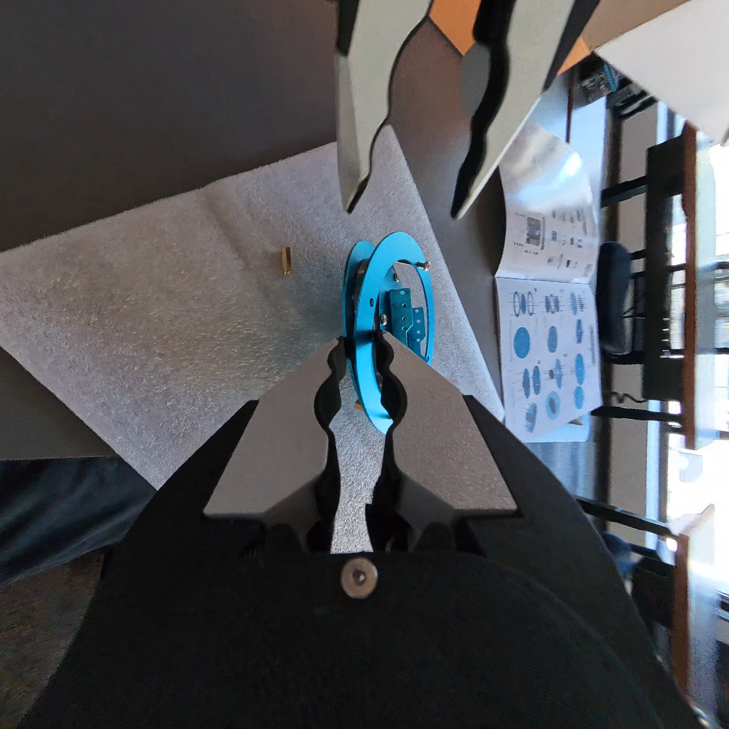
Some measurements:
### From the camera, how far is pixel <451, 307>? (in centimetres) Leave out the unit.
29.8

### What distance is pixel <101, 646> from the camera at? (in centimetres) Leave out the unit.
4.6

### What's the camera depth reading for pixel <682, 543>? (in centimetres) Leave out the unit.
88.7

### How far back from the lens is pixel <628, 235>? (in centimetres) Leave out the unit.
263.8

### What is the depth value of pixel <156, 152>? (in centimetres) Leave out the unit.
15.4

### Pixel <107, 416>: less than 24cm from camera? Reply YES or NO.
YES

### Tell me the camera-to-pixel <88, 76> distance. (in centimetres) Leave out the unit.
13.9

